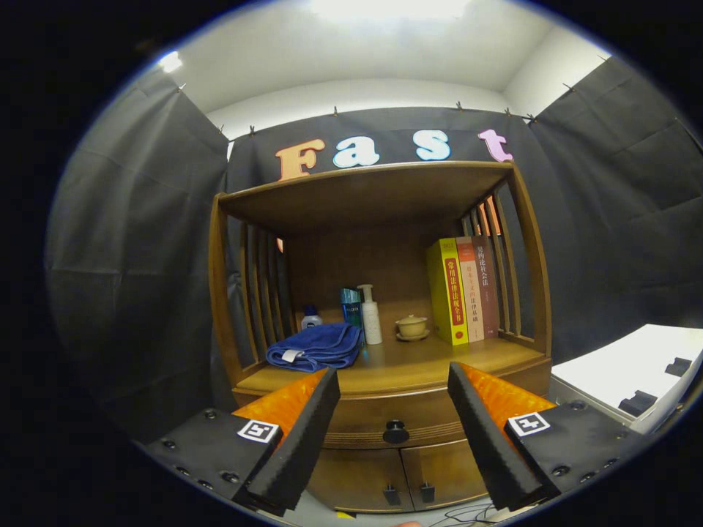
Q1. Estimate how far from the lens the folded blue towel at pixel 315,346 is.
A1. Approximately 0.470 m.

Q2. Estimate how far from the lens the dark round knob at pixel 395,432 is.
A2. Approximately 0.278 m.

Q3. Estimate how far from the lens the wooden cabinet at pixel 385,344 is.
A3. Approximately 0.616 m.

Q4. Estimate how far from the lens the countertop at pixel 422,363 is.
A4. Approximately 0.419 m.

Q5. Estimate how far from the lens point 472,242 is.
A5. Approximately 0.523 m.

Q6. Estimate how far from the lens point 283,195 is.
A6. Approximately 0.446 m.

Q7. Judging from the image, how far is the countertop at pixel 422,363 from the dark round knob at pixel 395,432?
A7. Approximately 0.178 m.

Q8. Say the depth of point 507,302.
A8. Approximately 0.452 m.

